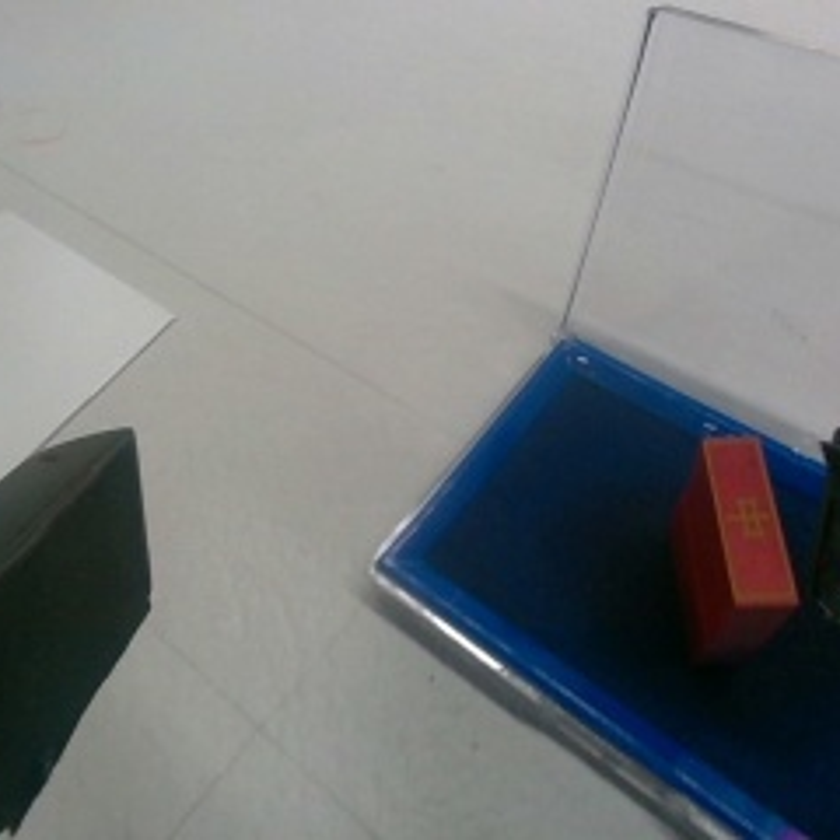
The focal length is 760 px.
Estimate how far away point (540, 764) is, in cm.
16.9
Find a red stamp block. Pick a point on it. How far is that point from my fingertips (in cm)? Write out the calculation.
Where the fingertips would meet: pixel (468, 463), depth ≈ 11.2 cm
Red stamp block: pixel (736, 544), depth ≈ 13.2 cm
Forward = object depth − fingertip depth = 13.2 − 11.2 = 2.0 cm
Right of the fingertips ≈ 4.8 cm
Down from the fingertips ≈ 1.5 cm
Straight-line distance = √(forward² + right² + down²) = √(2.0² + 4.8² + 1.5²) = 5.4 cm
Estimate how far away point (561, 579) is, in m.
0.175
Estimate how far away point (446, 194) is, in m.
0.270
